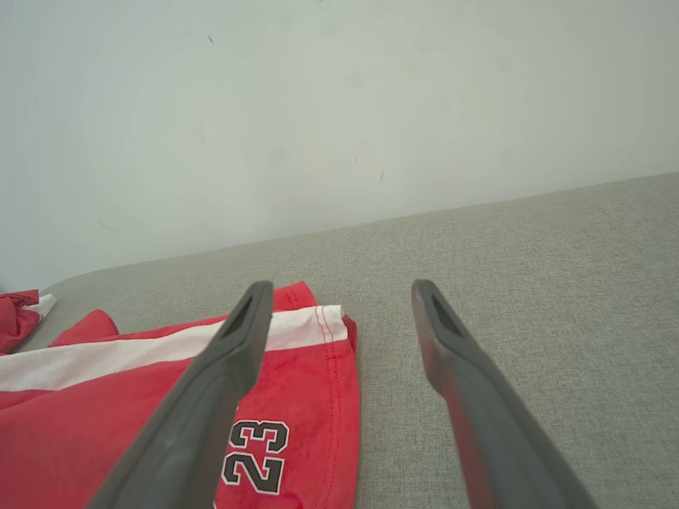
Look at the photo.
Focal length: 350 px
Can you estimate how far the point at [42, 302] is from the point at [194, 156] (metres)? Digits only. 0.297
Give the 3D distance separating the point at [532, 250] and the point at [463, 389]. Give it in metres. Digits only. 0.255
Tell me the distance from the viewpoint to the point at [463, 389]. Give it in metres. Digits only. 0.071
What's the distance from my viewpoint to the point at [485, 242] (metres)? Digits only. 0.312
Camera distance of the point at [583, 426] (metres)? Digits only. 0.168
